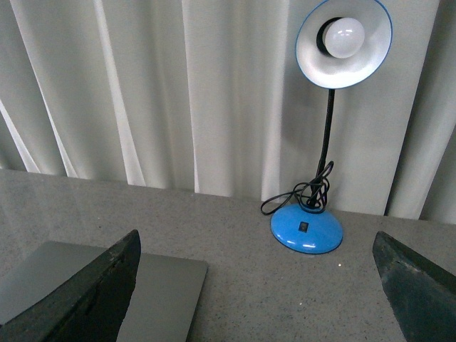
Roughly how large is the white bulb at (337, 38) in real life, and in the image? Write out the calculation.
True size: about 4.9 cm
Edges: (323, 38), (364, 38)
Apparent size = 364 - 323 = 41 px
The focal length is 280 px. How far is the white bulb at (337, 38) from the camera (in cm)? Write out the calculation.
Distance from the camera = focal length * true size / apparent size = 280 * 4.9 / 41 = 33.5 cm
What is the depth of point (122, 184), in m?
0.71
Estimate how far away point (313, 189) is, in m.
0.56
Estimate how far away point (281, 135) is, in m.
0.55
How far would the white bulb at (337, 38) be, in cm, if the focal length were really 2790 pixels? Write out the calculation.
Distance from the camera = focal length * true size / apparent size = 2790 * 4.9 / 41 = 333.4 cm
